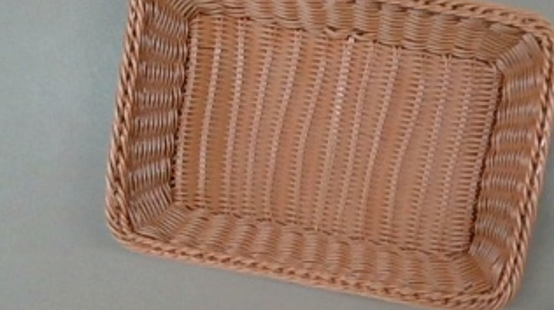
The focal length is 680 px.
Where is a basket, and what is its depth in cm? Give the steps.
Pixel: (326, 130)
Opposite edges: (117, 91), (543, 170)
Size in the image = sqrt((543 - 117)^2 + (170 - 91)^2) = 433 px
Actual size: about 34.6 cm
Distance = focal length * actual size / size in the image = 680 * 34.6 / 433 = 54.3 cm
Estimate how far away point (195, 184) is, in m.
0.61
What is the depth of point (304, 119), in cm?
59.9
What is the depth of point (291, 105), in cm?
59.8
